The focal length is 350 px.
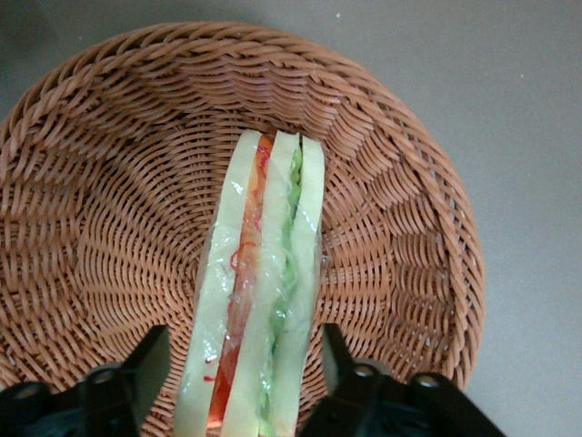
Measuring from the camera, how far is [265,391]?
126mm

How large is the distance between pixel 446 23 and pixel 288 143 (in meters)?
0.124

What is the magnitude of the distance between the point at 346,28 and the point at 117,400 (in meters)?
0.220

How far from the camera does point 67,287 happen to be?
0.794ft

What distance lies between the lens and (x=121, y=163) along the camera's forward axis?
8.80 inches

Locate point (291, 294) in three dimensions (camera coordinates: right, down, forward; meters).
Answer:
(-0.001, 0.029, 0.145)

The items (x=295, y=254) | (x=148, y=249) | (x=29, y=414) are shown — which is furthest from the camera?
(x=148, y=249)

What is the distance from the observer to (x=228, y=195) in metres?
0.160

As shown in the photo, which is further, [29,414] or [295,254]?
[295,254]

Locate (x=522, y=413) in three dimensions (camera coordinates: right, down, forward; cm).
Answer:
(16.5, 13.7, 25.3)

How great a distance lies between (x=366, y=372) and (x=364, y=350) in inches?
5.10

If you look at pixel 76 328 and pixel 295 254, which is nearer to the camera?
pixel 295 254

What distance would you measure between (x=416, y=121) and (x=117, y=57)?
0.148m

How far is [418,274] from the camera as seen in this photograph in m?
0.206

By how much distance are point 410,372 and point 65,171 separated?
241 millimetres

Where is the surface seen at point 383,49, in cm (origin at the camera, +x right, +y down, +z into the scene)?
(5.5, -10.6, 21.5)

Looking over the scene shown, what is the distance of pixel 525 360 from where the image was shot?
0.806 feet

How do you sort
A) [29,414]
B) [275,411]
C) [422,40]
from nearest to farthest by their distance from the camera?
[29,414] → [275,411] → [422,40]

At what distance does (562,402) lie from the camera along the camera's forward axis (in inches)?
9.81

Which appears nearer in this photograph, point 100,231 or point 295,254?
point 295,254

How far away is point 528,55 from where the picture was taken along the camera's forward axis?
210mm

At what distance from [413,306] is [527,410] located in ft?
0.435

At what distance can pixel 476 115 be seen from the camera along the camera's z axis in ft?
0.716
